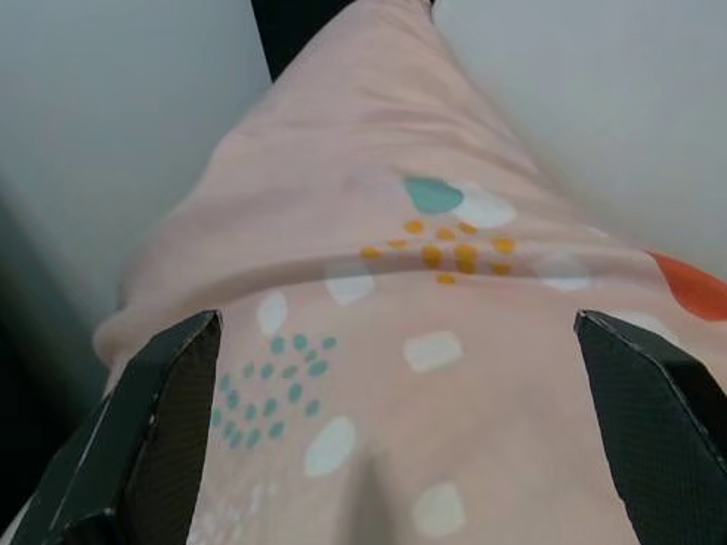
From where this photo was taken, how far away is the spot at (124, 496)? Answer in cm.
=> The spot at (124, 496) sits about 6.9 cm away.
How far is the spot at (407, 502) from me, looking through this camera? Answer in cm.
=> That's 17.5 cm.
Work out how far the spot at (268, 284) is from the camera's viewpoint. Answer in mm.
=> 289 mm.
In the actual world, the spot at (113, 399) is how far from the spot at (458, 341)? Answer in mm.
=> Just about 158 mm.
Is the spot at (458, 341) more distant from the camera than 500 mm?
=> Nope.
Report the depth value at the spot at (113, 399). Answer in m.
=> Its depth is about 0.079 m.
